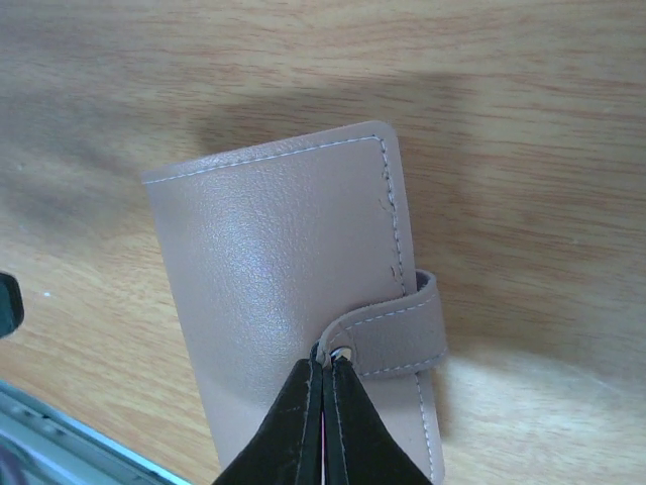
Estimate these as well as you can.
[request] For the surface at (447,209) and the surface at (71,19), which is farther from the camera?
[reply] The surface at (71,19)
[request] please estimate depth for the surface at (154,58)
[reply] 5.4 inches
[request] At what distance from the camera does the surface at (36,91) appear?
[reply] 6.5 inches
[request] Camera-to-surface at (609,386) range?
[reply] 4.0 inches
